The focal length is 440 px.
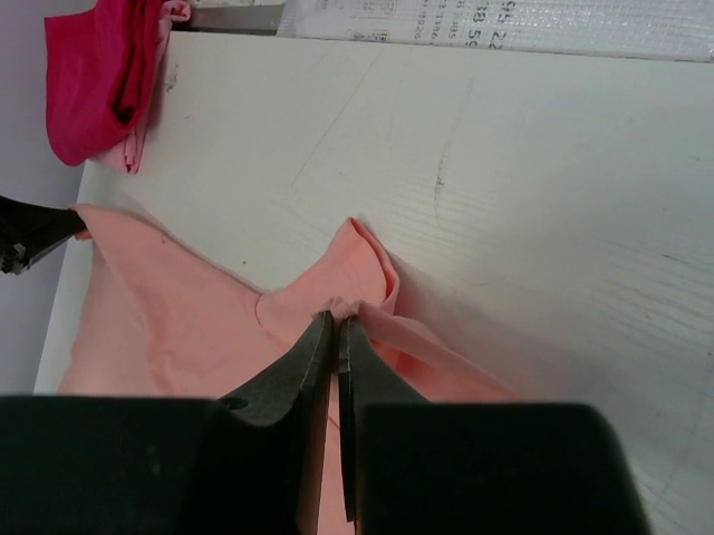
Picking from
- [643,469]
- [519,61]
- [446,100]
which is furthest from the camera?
[446,100]

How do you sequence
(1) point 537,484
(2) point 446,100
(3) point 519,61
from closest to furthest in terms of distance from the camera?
(1) point 537,484
(3) point 519,61
(2) point 446,100

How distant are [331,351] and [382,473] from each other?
3.00 inches

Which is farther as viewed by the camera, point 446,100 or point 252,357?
point 252,357

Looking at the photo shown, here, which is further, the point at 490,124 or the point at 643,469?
the point at 490,124

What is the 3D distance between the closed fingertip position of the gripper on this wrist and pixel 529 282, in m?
0.086

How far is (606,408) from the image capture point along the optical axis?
0.517ft

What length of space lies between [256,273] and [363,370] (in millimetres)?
239

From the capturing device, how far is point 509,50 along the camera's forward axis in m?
0.207

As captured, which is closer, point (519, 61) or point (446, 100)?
point (519, 61)

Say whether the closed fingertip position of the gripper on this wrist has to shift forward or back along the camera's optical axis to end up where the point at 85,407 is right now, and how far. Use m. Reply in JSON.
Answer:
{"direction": "back", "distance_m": 0.116}

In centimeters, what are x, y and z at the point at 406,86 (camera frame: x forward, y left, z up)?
(23.9, -2.7, 10.3)

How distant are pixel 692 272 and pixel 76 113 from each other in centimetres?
59.9

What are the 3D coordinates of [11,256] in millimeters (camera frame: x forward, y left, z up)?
(441, 353, 18)

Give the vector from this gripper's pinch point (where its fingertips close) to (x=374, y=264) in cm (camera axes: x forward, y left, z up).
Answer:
(8.7, -1.5, 2.2)

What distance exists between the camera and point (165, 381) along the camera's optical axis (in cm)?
38.1

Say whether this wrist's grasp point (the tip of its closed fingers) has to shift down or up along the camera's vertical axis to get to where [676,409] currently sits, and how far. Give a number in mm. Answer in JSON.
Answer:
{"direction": "down", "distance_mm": 28}

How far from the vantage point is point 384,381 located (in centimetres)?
8.8

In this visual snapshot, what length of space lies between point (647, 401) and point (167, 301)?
1.221 ft

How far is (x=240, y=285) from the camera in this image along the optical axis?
1.075ft

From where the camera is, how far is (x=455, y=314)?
0.669 ft

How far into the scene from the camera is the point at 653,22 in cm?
16.7

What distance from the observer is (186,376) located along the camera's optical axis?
0.362 m

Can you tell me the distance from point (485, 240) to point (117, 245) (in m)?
0.411

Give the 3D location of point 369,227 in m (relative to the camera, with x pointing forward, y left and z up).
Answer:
(0.247, -0.007, 0.026)

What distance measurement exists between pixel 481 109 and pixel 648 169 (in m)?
0.079

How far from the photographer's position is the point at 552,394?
0.561ft
